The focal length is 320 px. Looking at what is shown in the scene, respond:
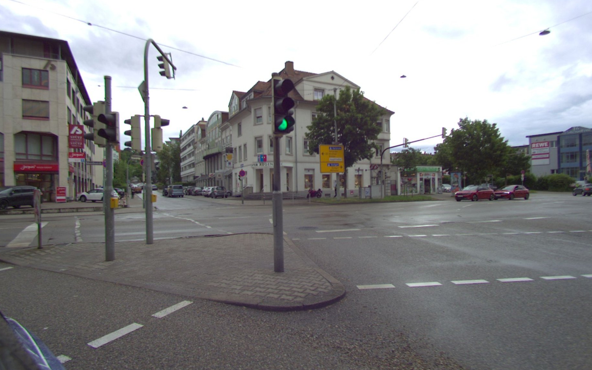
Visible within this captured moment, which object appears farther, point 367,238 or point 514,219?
point 514,219

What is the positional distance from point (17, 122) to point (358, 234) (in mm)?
36388

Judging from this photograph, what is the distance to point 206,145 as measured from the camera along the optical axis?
67336mm

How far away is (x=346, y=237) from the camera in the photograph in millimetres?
9159

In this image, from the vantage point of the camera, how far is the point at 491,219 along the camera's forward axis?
1313cm

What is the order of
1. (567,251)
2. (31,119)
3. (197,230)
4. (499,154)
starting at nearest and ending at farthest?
(567,251), (197,230), (31,119), (499,154)

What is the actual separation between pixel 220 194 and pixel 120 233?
31.0 metres

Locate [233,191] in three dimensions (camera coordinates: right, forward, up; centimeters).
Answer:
(-926, 4718, -89)

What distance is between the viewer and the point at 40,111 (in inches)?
1242

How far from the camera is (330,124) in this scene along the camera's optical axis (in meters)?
29.5

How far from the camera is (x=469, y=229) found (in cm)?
1056

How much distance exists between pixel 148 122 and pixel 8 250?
4.82 m

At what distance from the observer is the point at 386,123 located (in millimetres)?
44431

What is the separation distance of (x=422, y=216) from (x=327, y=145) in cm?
1813

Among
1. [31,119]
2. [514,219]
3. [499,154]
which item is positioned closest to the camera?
[514,219]

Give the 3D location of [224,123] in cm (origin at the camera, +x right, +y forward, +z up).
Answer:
(-1271, 5655, 1049)

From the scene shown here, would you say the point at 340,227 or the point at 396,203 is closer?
the point at 340,227

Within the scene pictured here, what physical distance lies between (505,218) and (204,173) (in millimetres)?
62605

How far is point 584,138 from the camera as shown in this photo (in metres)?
78.6

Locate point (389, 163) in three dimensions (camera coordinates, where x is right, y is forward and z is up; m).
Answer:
(12.90, 44.54, 2.82)

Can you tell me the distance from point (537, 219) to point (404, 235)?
25.8 feet

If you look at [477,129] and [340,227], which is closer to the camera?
[340,227]

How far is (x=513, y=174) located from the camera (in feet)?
206
